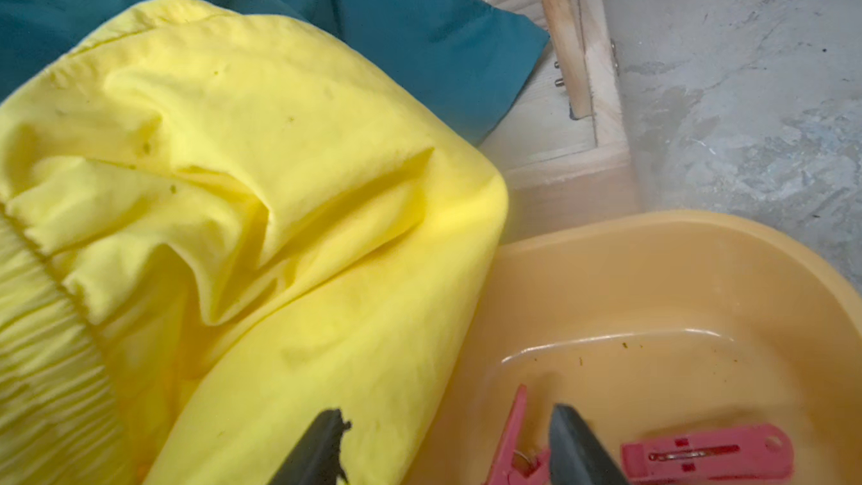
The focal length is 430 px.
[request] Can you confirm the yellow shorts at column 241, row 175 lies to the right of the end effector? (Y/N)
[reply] N
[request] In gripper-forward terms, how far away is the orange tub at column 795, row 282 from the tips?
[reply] roughly 0.052 metres
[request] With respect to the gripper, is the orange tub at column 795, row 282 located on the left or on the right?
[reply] right
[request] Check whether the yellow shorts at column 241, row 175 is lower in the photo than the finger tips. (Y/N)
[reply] N
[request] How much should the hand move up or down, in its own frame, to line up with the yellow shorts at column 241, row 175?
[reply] up: 0.030 metres
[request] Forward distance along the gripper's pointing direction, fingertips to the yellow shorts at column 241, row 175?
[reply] roughly 0.061 metres
